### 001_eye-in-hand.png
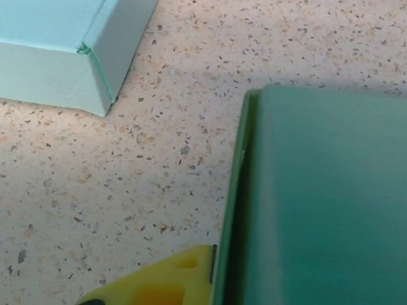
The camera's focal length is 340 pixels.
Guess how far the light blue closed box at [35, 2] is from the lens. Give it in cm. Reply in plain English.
The camera sees the light blue closed box at [35, 2] at a depth of 15.5 centimetres.
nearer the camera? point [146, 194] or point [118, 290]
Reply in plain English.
Between point [146, 194] and point [118, 290], the lens is nearest to point [118, 290].
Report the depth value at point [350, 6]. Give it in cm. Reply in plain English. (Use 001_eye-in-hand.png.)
The estimated depth of point [350, 6] from the camera is 20.5 centimetres.
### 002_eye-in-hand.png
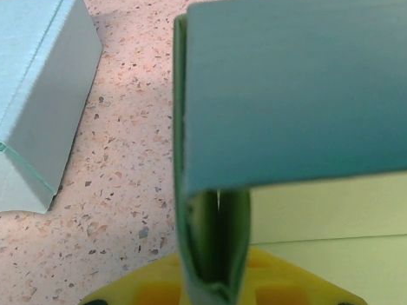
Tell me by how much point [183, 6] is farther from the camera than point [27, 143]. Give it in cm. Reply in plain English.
The distance from the camera to point [183, 6] exceeds that to point [27, 143] by 8.9 centimetres.
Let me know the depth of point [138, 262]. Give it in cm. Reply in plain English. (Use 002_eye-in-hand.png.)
Point [138, 262] lies at roughly 13.7 centimetres from the camera.
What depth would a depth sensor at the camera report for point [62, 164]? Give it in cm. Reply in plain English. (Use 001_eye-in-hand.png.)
The z-distance from the camera to point [62, 164] is 16.7 centimetres.
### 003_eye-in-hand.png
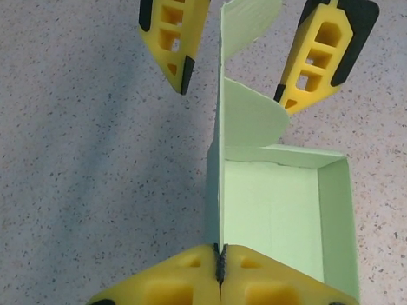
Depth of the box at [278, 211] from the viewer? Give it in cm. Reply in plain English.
Relative to the camera, the box at [278, 211] sits at a depth of 27.1 centimetres.
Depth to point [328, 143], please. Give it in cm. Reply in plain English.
As far as I can tell, point [328, 143] is 33.1 centimetres from the camera.
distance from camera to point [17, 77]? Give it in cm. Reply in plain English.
The distance from the camera to point [17, 77] comes out to 43.5 centimetres.
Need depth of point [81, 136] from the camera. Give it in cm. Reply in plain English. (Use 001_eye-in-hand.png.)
The camera is separated from point [81, 136] by 17.4 centimetres.
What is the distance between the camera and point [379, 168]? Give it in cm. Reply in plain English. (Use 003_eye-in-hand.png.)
From the lens, point [379, 168] is about 31.3 centimetres away.
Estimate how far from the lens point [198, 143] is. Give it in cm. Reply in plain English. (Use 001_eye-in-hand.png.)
Point [198, 143] appears at a camera distance of 16.9 centimetres.
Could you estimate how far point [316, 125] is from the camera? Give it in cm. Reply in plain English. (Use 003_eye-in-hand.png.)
Looking through the camera, point [316, 125] is about 34.0 centimetres away.
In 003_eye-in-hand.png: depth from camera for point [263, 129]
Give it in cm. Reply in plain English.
The distance from the camera to point [263, 129] comes out to 19.7 centimetres.
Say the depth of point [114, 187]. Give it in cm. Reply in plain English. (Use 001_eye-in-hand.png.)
Seen from the camera, point [114, 187] lies at a depth of 16.2 centimetres.
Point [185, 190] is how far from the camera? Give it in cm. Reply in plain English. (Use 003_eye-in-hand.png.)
As far as I can tell, point [185, 190] is 34.2 centimetres from the camera.
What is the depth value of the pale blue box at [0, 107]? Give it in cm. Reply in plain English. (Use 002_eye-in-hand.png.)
The z-distance from the camera to the pale blue box at [0, 107] is 13.5 centimetres.
